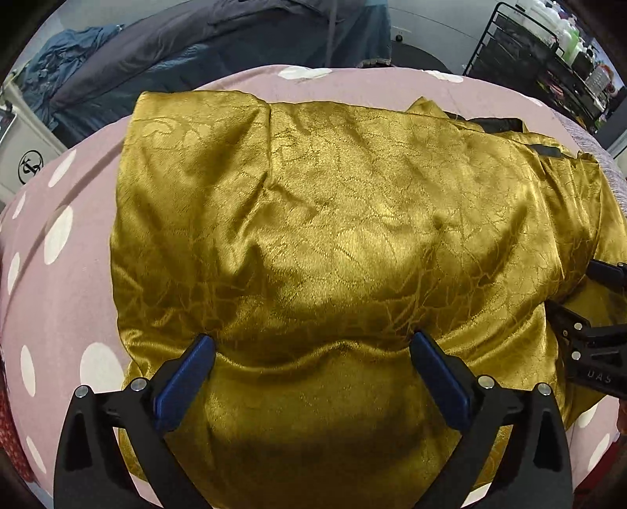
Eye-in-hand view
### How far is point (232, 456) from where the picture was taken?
8.5 centimeters or so.

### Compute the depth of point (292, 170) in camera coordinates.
That's 9.6 centimeters.

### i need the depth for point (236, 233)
That's 9.0 centimeters.

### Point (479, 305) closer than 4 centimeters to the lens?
No.

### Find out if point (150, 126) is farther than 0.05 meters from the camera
Yes.

